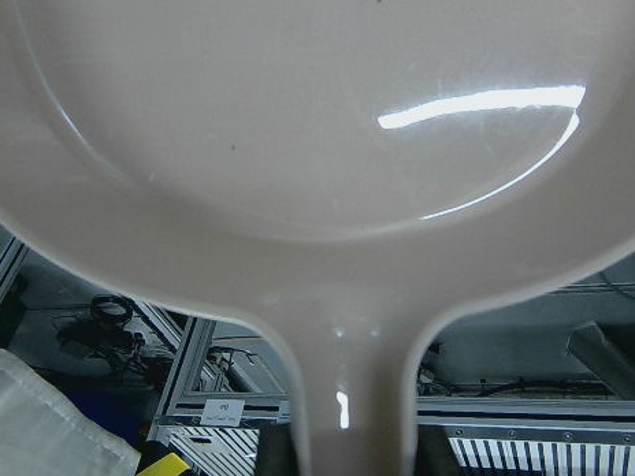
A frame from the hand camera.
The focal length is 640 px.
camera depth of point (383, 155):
22 centimetres.
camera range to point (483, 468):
106 centimetres.
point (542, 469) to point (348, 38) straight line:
97 centimetres.
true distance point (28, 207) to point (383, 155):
11 centimetres.
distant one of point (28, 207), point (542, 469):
Point (542, 469).
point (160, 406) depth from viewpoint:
122 centimetres.
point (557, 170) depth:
21 centimetres.
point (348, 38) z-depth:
21 centimetres.
